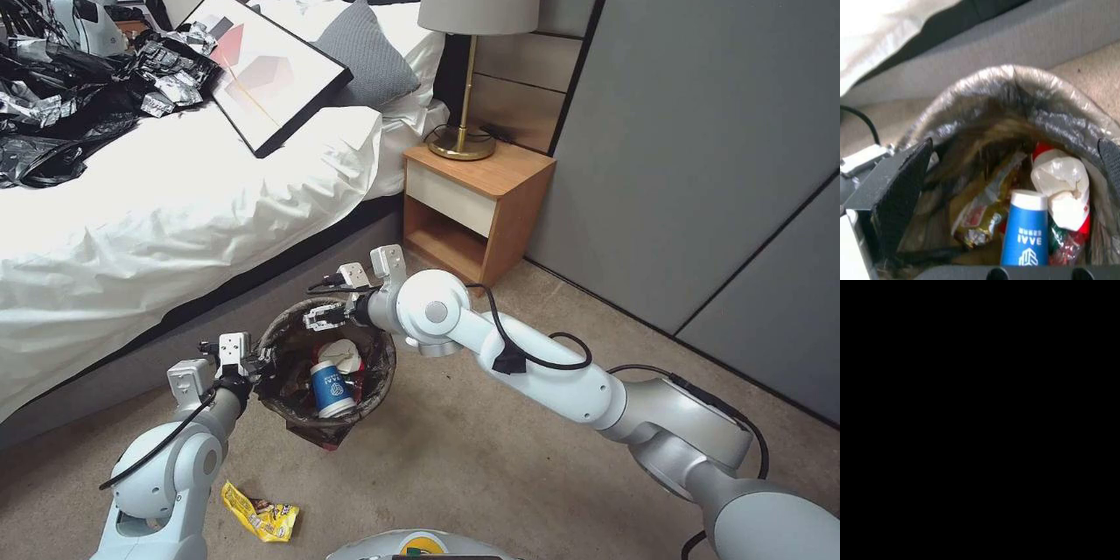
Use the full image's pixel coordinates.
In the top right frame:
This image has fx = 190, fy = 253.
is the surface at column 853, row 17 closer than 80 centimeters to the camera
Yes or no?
yes
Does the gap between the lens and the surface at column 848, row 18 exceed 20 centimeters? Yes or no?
yes
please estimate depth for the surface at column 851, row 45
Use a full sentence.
Measured from the camera, the surface at column 851, row 45 is 40.8 centimeters away.
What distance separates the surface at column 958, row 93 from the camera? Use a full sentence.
The estimated depth of the surface at column 958, row 93 from the camera is 17.4 centimeters.
